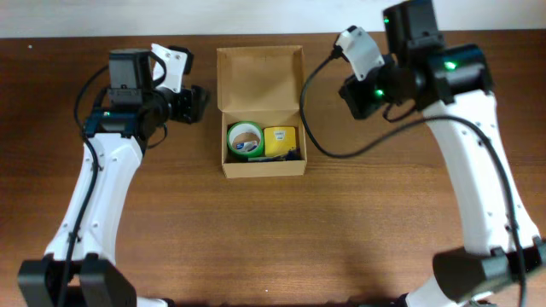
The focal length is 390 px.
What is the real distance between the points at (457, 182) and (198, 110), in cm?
45.2
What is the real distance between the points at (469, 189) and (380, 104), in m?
0.229
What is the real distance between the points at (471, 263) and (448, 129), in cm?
15.0
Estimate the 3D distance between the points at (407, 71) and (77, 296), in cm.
47.4
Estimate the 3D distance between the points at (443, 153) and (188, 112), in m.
0.429
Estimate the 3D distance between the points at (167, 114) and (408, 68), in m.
0.397
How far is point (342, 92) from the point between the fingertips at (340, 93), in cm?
1.5
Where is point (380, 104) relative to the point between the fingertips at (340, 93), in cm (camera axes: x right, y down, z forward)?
4.8, 3.1, -8.5
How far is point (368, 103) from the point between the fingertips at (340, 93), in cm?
10.3
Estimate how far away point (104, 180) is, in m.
0.480
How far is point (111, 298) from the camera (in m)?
0.415
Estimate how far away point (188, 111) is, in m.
0.697
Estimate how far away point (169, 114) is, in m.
0.672
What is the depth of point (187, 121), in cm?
70.5
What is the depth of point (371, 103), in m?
0.618
